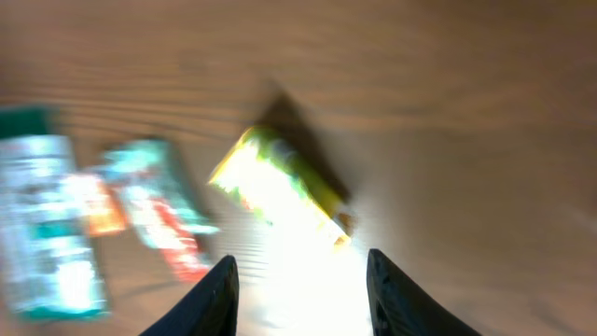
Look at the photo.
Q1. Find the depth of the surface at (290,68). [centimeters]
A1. It's about 30.7 cm away.

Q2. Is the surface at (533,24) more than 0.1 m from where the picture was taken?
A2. Yep

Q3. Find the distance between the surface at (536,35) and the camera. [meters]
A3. I'd say 0.262 m.

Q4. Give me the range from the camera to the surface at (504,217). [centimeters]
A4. Somewhere near 29.7 cm.

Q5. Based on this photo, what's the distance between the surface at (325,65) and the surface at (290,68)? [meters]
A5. ~0.035 m

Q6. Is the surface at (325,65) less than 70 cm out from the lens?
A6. Yep

